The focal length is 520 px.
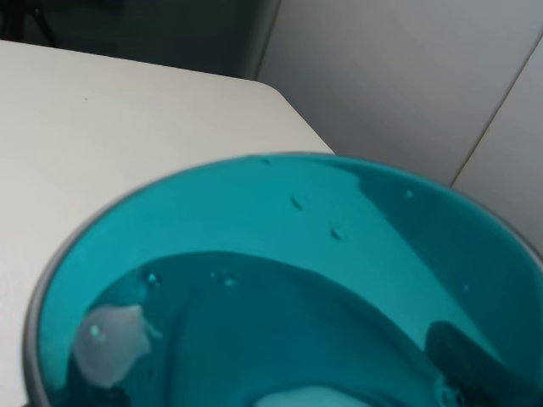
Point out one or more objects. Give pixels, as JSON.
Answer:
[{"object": "cup", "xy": [281, 254]}]

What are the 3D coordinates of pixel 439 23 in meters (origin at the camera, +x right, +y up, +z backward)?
(0.164, 0.180, -0.517)

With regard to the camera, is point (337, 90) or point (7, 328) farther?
point (337, 90)

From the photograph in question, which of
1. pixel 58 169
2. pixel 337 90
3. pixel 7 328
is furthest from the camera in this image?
pixel 337 90

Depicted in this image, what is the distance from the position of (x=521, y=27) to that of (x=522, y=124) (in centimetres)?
8.4

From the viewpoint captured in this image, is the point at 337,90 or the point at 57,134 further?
the point at 337,90

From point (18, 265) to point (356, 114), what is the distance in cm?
42.7

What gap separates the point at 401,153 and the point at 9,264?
416 mm

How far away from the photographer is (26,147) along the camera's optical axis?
0.380 metres

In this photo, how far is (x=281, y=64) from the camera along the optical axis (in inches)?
27.56

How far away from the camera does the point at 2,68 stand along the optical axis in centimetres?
45.6

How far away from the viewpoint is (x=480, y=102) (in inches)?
19.54

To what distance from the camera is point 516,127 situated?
0.473 meters

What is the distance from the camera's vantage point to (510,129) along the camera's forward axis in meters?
0.477

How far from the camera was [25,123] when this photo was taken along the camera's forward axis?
1.320 feet

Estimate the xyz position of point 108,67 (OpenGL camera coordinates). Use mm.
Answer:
(-164, 137, -519)

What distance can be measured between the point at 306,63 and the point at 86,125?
13.00 inches

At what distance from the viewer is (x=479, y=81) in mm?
494
